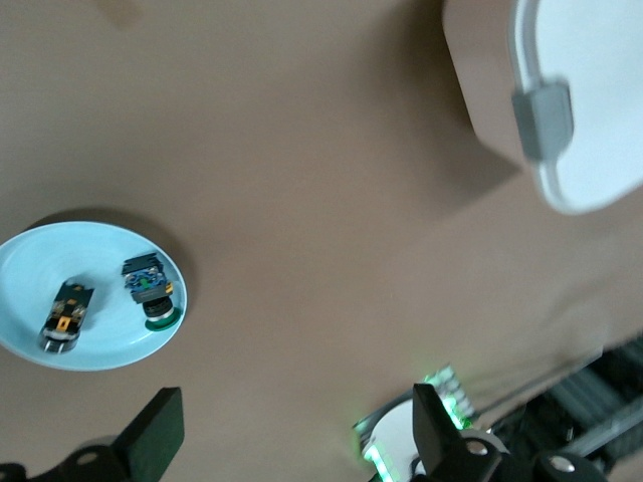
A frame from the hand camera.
Right now, the pale blue plate at (85, 341) is 15.0 in from the gripper tips.
The orange switch at (62, 318) is located 12.8 in from the end effector's fingertips.
